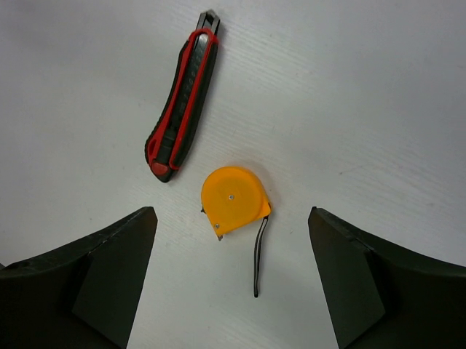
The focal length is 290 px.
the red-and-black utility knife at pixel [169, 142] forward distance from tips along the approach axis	112mm
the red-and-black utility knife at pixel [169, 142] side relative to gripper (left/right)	left
